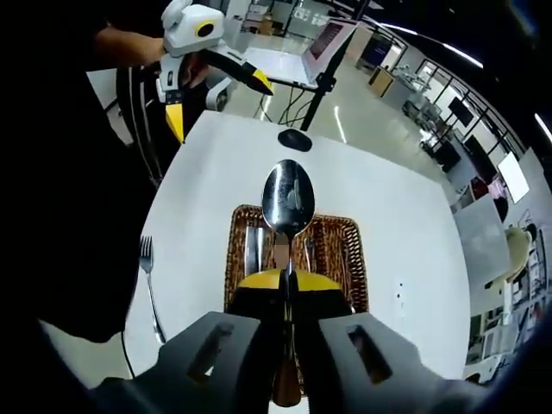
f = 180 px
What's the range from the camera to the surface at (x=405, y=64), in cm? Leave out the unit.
369.9
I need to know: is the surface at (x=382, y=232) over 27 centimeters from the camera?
yes
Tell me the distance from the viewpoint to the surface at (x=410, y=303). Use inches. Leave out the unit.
13.2
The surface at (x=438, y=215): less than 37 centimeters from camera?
no
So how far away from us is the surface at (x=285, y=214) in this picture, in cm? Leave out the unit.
13.7
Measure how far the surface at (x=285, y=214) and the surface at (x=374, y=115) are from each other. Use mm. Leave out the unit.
3879
